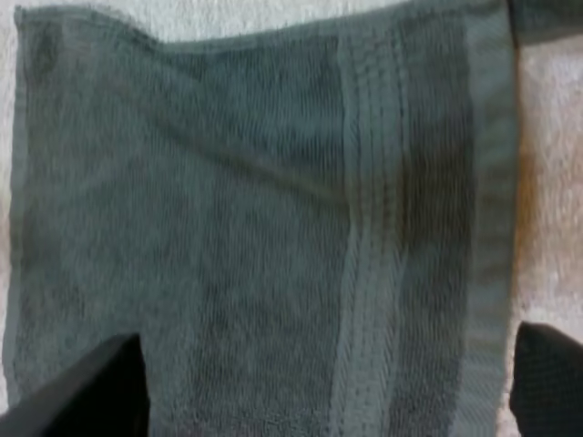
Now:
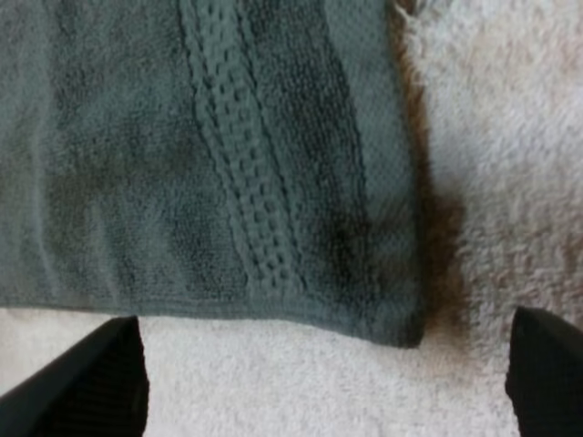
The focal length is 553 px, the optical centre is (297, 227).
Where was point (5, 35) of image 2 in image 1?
[152, 284]
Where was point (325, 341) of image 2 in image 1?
out of view
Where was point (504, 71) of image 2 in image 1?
out of view
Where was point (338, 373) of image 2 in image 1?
out of view
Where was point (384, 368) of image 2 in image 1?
out of view
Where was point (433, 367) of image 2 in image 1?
out of view
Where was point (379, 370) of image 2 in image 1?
out of view
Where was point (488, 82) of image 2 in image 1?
out of view
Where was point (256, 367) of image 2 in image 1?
out of view
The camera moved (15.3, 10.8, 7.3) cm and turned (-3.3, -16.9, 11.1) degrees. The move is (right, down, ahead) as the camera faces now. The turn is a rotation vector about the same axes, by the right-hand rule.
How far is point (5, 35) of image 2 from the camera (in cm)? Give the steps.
Match in image 1: (152, 284)
Lens distortion: small
Without the rotation = (152, 284) rotated by (3.3, 16.9, -11.1) degrees = (328, 261)
Parallax in x = 328 - 5 = 323 px
Pixels from centre = 328 - 297 = 31 px
Depth = (focal length * move right - pixels from centre * move ahead) / parallax = (553 * 15.3 - 31 * 7.3) / 323 = (8460.9 - 226.3) / 323 = 8234.6 / 323 = 25.5 cm
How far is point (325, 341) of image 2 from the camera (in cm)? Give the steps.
Match in image 1: out of view, so can't triangulate
Depth ~ 18.3 cm
